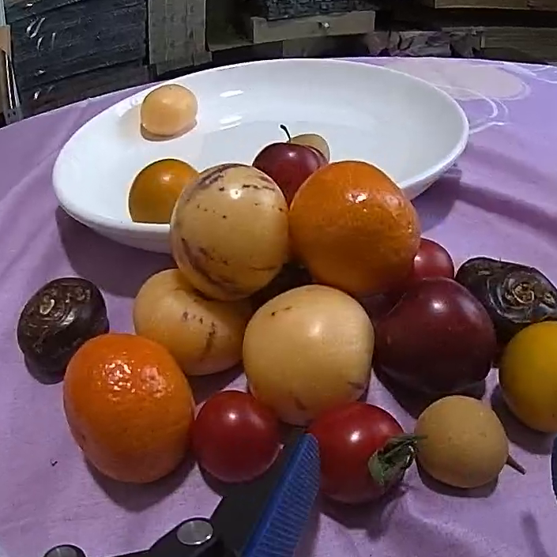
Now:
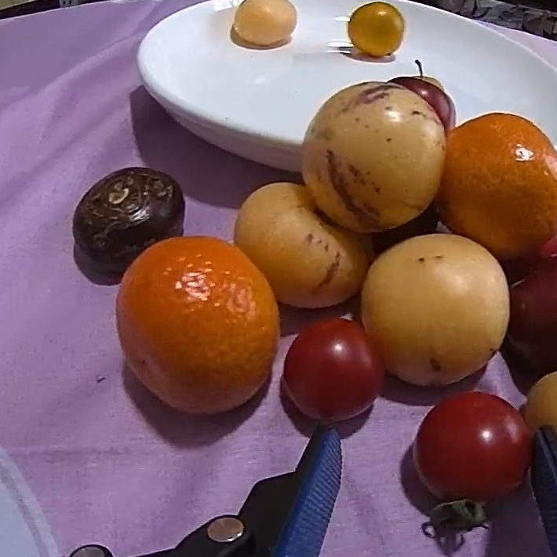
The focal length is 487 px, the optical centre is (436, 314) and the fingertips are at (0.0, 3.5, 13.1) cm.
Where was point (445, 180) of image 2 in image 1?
[293, 237]
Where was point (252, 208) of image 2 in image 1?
[142, 297]
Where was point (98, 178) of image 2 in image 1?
[33, 292]
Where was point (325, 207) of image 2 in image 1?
[197, 285]
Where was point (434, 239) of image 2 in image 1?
[290, 293]
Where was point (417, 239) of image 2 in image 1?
[279, 296]
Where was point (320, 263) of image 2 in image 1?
[198, 335]
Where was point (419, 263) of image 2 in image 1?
[273, 318]
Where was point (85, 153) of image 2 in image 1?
[25, 268]
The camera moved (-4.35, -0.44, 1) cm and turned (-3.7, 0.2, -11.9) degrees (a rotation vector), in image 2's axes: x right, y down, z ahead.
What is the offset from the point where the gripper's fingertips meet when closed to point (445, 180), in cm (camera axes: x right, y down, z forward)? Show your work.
In image 1: (293, 237)
Lens distortion: small
With the camera's turn undone = (293, 237) rotated by (3.7, -0.2, 11.9) degrees = (312, 176)
Parallax in x = 312 − 445 = -133 px
Pixels from centre = 312 − 436 = -124 px
Depth = (focal length × move right − pixels from centre × move ahead) ÷ parallax = (487 × (-4.35) − (-124) × 1) ÷ (-133) = (-2118.45 − (-124)) ÷ (-133) = -1994.45 ÷ (-133) = 15.0 cm
Right of the camera = (x − centre x) × depth ÷ focal length = (445 − 436) × 15.0 ÷ 487 = 0.3 cm
Down from the camera = (y − centre y) × depth ÷ focal length = (180 − 314) × 15.0 ÷ 487 = -4.1 cm
Offset = (right, down, depth) − fingertips = (0.3, -4.1, 15.0) − (0.0, 3.5, 13.1) = (0.3, -7.6, 1.9) cm
Between the fingers? no
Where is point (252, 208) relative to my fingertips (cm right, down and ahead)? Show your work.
In image 1: (142, 297)
Lens distortion: too large to triangulate
Depth ≈ 13.3 cm
Right of the camera ≈ -5.4 cm
Down from the camera ≈ -3.1 cm
Offset = (right, down, depth) − fingertips = (-5.4, -3.1, 13.3) − (0.0, 3.5, 13.1) = (-5.4, -6.6, 0.2) cm
Between the fingers? no
